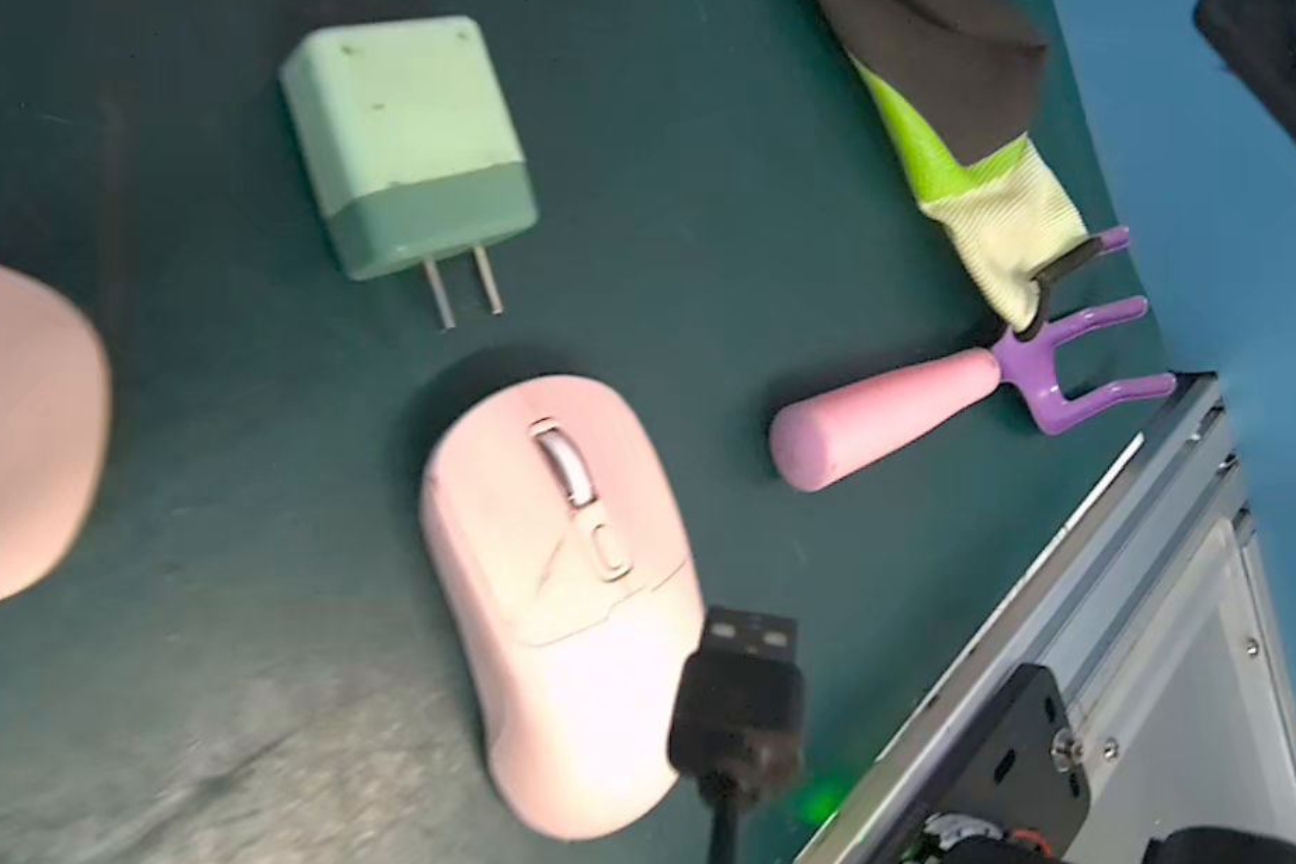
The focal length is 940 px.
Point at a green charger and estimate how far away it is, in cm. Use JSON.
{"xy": [392, 90], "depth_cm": 19.7}
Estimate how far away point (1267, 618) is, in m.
0.53
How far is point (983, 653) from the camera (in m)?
0.36
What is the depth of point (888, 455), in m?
0.33
